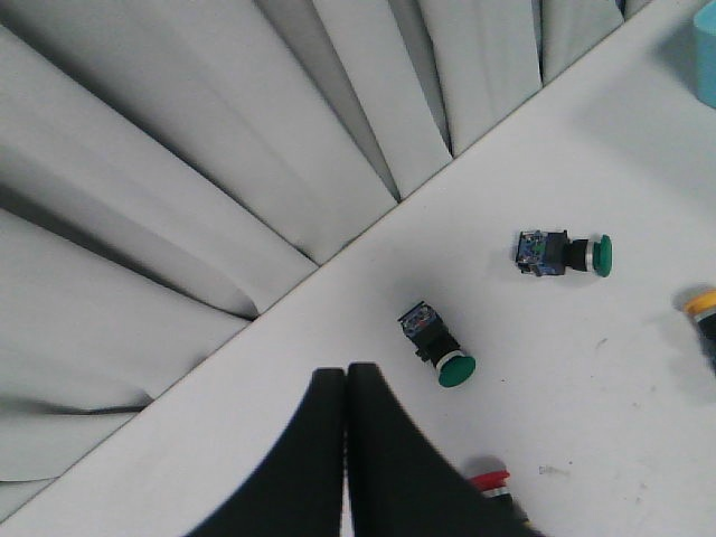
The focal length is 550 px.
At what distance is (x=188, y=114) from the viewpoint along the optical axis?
398 millimetres

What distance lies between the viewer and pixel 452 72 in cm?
50.1

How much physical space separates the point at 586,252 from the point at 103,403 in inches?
20.08

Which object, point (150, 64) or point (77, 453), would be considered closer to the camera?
point (150, 64)

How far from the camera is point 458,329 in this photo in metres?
0.537

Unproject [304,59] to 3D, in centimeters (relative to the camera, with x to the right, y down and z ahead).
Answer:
(-4.1, -14.1, 42.3)

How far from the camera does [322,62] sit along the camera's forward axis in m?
0.430

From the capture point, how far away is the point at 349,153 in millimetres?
506

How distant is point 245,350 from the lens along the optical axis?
61.0 centimetres

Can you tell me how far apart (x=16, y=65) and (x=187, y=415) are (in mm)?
423

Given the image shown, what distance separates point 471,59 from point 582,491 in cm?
37.5

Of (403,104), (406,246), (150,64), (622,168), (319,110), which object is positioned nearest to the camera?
(150,64)

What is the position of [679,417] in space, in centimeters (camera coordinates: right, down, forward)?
(25.2, 13.6, 43.4)

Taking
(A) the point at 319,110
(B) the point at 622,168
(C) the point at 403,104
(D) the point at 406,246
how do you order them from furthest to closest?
(D) the point at 406,246 > (B) the point at 622,168 > (C) the point at 403,104 > (A) the point at 319,110

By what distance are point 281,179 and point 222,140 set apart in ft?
0.247

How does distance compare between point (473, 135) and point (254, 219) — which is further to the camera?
point (473, 135)

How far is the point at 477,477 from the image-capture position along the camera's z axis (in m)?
0.465

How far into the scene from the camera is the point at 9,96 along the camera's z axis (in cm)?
29.3

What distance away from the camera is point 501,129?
613 mm

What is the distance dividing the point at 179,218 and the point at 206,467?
0.286m

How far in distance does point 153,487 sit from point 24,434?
0.138 meters

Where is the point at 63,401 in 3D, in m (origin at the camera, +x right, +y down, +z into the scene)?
(-0.291, 0.155, 0.545)

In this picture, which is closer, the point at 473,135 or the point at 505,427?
the point at 505,427
